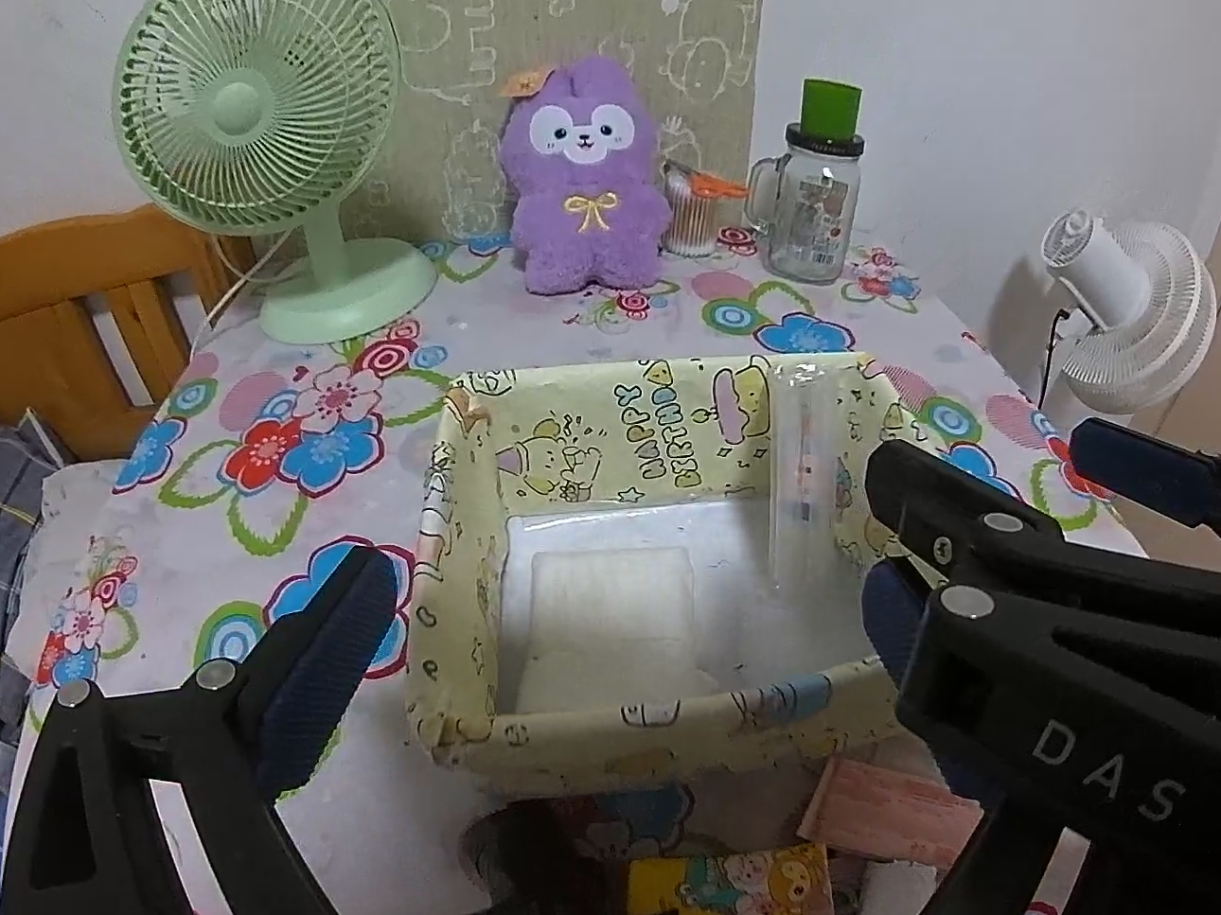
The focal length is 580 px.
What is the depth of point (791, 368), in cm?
23.6
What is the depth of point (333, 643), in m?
0.081
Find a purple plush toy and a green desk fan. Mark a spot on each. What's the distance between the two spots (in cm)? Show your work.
Purple plush toy: pixel (586, 183), depth ≈ 46.0 cm
Green desk fan: pixel (258, 124), depth ≈ 28.4 cm
Offset across the image ≈ 19.7 cm
Depth offset = 46.0 − 28.4 = 17.6 cm
Total distance = √(offset across the image² + depth offset²) = √(19.7² + 17.6²) = 26.4 cm
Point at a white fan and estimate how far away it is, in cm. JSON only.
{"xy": [1123, 315], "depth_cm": 54.7}
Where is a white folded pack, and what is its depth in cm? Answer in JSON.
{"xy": [611, 607], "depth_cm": 22.8}
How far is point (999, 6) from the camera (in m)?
0.479
